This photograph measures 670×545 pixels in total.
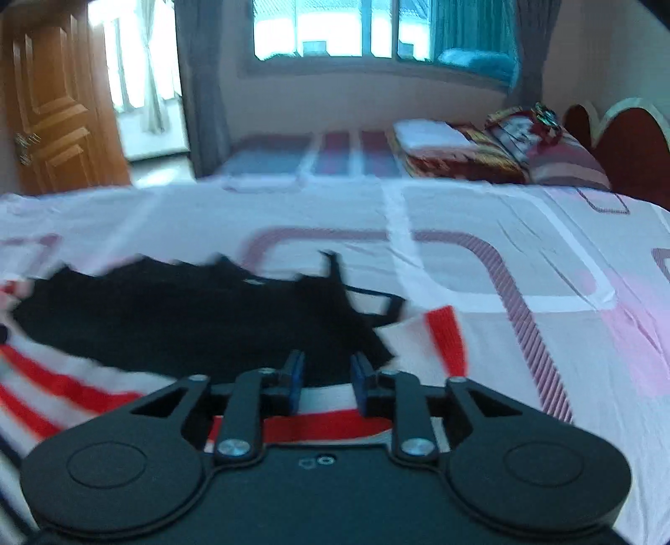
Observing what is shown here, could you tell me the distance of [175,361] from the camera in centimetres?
17.0

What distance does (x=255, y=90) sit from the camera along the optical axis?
150.3cm

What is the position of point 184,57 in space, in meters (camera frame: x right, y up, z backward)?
(-0.815, 1.283, -1.265)

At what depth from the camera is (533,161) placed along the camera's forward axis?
1.024 metres

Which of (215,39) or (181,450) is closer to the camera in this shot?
(181,450)

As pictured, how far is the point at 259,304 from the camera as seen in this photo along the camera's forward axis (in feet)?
0.724

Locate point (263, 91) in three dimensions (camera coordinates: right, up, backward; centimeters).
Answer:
(-37.6, 110.7, -150.8)

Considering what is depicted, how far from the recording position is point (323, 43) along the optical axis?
1.482 metres

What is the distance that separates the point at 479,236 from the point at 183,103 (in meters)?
1.913

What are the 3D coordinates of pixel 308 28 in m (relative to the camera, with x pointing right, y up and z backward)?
(-0.127, 1.564, -1.415)

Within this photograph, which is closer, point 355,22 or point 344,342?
point 344,342

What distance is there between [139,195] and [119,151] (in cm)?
208.4

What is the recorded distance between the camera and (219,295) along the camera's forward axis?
226 mm

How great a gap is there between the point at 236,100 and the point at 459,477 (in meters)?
1.943

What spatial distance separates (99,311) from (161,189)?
28.7cm

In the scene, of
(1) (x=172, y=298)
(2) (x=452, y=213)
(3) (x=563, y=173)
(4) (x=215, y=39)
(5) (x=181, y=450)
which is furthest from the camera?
(4) (x=215, y=39)

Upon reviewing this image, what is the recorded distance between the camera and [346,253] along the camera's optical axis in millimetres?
293

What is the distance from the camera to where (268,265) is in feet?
0.923

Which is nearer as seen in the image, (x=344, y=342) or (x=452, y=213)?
(x=344, y=342)

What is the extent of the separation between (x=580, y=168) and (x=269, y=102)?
1628 millimetres

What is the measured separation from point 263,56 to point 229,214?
5.467ft

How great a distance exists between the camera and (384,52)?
143.8 centimetres

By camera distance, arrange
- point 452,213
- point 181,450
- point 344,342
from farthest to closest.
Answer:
1. point 452,213
2. point 344,342
3. point 181,450
